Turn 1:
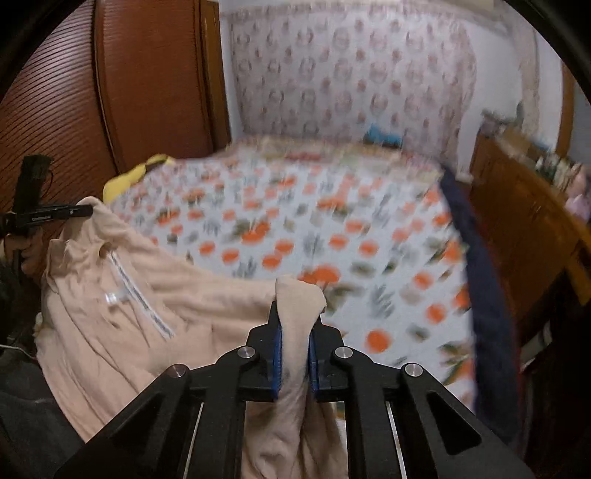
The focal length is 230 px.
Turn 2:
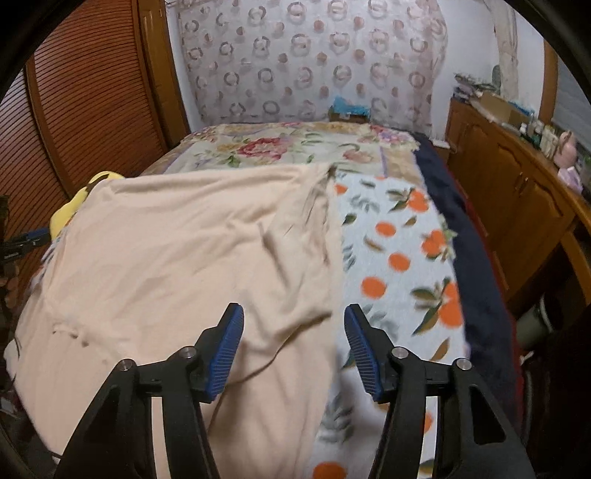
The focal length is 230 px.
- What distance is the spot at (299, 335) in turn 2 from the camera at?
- 14 cm
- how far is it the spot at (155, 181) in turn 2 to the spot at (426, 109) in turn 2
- 207 cm
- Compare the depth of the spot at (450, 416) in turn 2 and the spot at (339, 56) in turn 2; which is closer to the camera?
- the spot at (450, 416) in turn 2
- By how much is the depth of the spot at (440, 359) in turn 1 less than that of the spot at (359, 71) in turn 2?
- 127 cm
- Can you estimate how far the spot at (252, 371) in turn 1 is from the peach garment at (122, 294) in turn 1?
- 20 cm
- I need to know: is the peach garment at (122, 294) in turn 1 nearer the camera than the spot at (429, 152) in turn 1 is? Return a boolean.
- true
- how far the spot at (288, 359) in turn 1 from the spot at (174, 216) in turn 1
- 32 cm
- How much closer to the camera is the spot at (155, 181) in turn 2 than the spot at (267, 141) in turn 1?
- 119 cm
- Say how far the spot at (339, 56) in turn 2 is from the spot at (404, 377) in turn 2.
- 204 cm
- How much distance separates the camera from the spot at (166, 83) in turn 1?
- 80 cm
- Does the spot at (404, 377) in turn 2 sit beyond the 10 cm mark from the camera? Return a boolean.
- false
